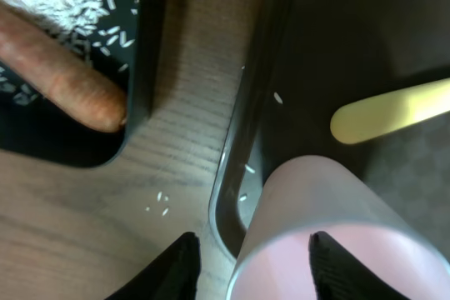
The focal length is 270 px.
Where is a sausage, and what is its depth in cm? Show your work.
Position in the image: (77, 87)
Opposite edges: (35, 87), (63, 48)
Apparent size = √((63 - 35)² + (87 - 48)²) = 48 px
Physical size ≈ 2.4 cm
Depth = focal length × physical size / apparent size = 270 × 2.4 / 48 = 13.5 cm
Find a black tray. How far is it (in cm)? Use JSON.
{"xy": [32, 130], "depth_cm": 14.9}
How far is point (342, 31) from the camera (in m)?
0.139
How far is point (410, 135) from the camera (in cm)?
15.3
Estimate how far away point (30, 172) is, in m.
0.177
